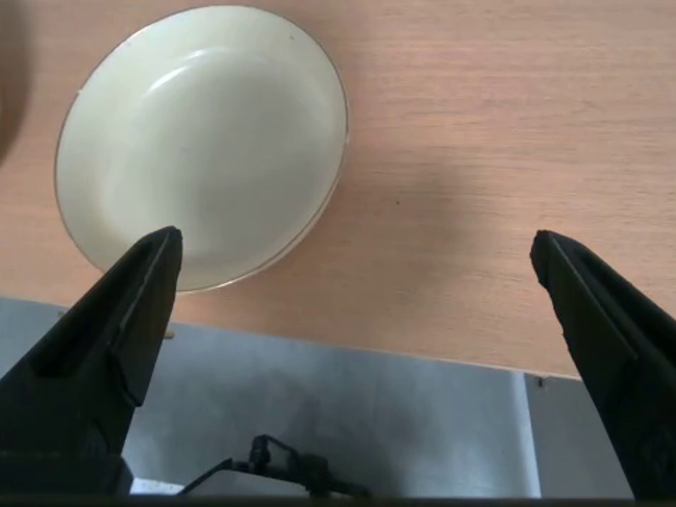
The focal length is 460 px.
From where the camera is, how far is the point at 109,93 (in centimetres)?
24.1

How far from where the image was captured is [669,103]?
22.9cm

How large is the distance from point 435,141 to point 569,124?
66mm

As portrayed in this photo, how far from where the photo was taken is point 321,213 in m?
0.229

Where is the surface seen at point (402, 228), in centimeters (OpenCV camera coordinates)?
(3.1, -1.2, 22.7)

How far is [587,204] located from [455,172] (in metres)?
0.063

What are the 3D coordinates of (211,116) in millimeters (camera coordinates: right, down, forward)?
(-71, -78, 259)

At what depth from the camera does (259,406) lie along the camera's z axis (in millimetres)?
990

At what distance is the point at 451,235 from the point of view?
8.78 inches

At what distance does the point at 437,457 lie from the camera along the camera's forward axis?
35.59 inches

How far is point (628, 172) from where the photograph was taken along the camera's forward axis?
0.221m

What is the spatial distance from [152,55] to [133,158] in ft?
0.183

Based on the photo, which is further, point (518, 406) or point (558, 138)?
point (518, 406)

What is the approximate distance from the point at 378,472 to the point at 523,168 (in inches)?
33.03

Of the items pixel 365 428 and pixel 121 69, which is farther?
pixel 365 428

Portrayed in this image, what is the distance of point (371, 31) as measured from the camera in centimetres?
26.5

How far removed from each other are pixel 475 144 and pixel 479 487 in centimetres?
83.3

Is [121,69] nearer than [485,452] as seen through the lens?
Yes

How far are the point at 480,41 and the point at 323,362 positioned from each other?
0.819 metres

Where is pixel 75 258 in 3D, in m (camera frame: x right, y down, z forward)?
(-0.142, 0.003, 0.246)

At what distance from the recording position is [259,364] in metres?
1.009
